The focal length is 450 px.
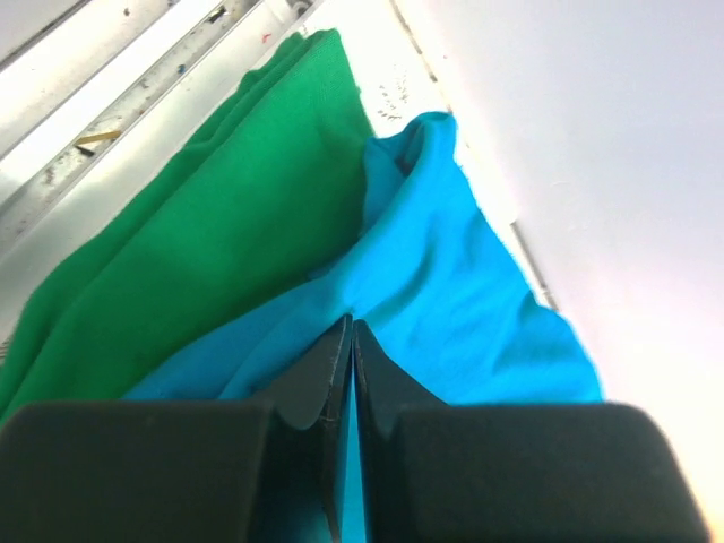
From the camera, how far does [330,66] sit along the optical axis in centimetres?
15.1

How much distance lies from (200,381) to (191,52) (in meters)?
0.131

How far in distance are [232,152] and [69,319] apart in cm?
6.6

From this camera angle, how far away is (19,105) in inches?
5.63

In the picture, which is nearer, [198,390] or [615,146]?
[198,390]

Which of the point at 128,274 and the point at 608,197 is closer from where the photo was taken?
the point at 128,274

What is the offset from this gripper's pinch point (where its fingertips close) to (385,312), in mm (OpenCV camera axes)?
(12, -5, 5)

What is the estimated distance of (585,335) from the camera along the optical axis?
0.413 metres

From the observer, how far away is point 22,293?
0.143 metres

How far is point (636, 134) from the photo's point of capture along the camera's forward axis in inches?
8.88

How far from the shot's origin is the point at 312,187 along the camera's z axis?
0.155 m

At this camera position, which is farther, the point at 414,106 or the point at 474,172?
the point at 474,172

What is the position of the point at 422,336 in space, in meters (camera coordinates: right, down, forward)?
(0.028, 0.025, 0.180)

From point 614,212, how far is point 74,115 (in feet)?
0.949

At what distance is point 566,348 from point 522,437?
0.701 ft

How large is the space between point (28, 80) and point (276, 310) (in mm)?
113

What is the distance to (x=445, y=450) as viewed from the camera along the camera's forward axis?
0.100 feet

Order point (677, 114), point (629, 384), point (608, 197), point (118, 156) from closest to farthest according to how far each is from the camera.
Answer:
point (118, 156)
point (677, 114)
point (608, 197)
point (629, 384)

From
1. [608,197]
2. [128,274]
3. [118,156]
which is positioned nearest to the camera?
[128,274]

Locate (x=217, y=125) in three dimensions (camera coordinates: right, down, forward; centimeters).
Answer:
(-4.6, -5.1, 15.0)

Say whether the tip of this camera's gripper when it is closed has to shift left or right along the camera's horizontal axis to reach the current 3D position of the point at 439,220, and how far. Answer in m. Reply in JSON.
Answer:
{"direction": "right", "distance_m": 0.034}

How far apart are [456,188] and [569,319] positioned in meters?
0.289

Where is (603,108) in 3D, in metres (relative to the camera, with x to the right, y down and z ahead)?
(0.127, -0.085, 0.223)

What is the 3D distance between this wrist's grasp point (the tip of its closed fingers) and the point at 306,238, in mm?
35

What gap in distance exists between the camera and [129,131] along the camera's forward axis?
160mm

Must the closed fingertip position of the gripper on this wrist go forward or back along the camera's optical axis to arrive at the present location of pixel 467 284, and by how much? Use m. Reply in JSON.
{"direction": "forward", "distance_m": 0.042}

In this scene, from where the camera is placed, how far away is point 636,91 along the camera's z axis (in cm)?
20.7
